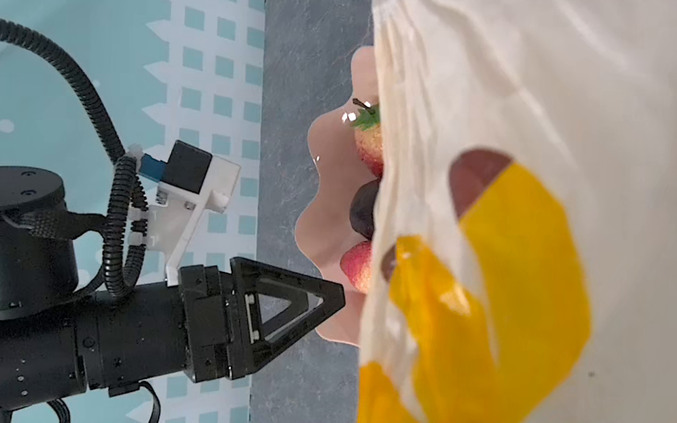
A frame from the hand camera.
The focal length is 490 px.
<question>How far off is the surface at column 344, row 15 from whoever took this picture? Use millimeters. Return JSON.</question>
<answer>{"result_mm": 577}</answer>
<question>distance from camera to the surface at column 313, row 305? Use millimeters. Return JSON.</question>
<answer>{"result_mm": 350}</answer>
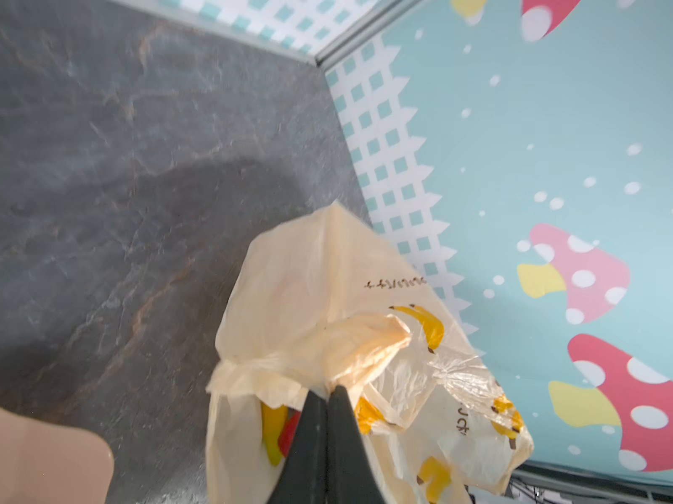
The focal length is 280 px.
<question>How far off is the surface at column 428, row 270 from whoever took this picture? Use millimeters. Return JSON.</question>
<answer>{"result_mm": 689}</answer>
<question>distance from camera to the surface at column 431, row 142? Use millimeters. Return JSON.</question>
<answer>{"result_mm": 599}</answer>
